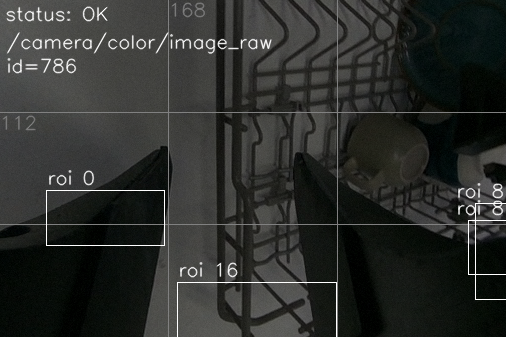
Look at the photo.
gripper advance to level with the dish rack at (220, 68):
14 centimeters
